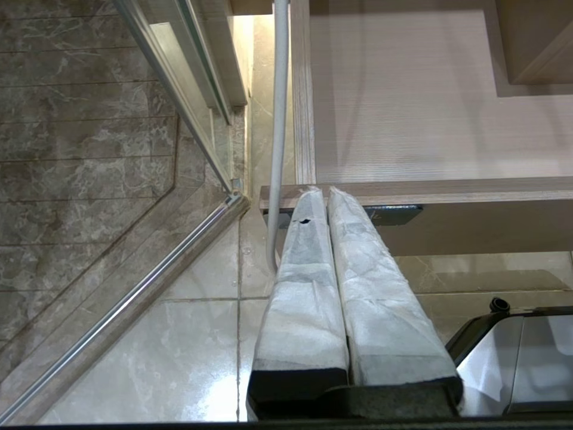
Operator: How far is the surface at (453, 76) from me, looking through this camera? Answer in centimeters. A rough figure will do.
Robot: Approx. 46 cm.
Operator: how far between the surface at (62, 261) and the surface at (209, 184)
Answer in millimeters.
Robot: Approx. 262 mm.
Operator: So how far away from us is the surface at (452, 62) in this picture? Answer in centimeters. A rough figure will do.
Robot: Approx. 46 cm.
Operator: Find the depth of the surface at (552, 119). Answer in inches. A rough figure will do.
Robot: Approx. 18 in.
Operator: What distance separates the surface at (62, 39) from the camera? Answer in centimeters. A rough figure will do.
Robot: Approx. 73 cm.
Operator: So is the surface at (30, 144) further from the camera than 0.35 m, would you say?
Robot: Yes.
